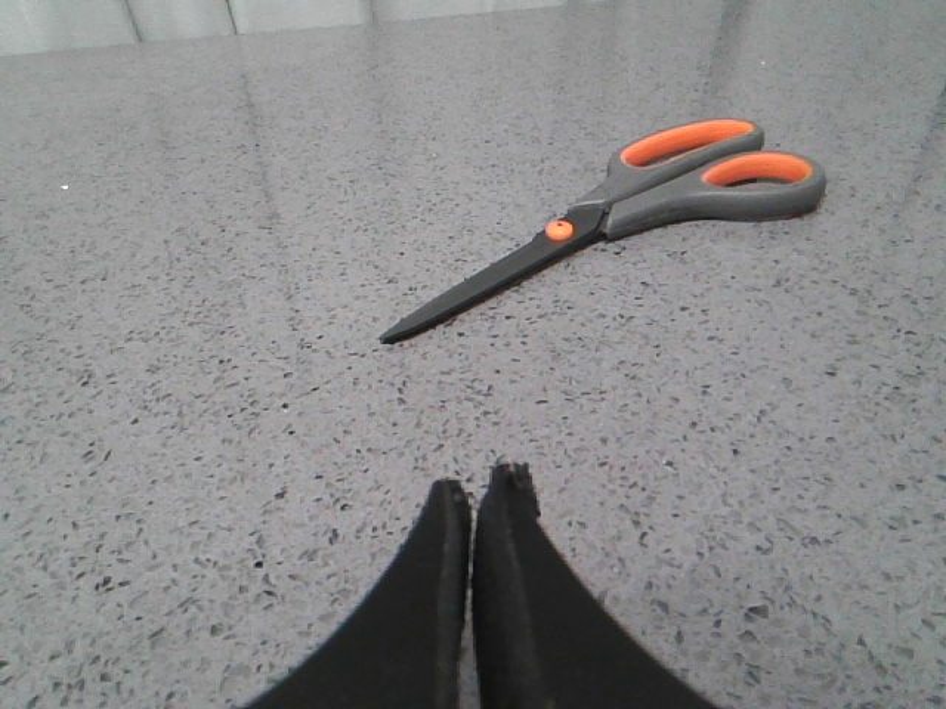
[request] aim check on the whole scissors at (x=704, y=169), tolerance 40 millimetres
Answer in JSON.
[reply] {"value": false}
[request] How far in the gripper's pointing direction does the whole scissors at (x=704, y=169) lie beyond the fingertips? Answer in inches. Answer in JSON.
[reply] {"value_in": 7.6}
